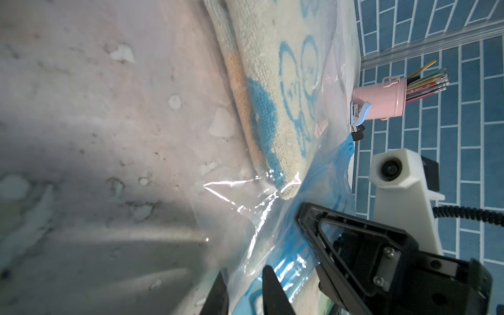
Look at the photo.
Operator: Could you work out the full three-part move from my fingertips to the towel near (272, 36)? No need to be exact.
Robot: 1cm to the right / 11cm up / 6cm forward
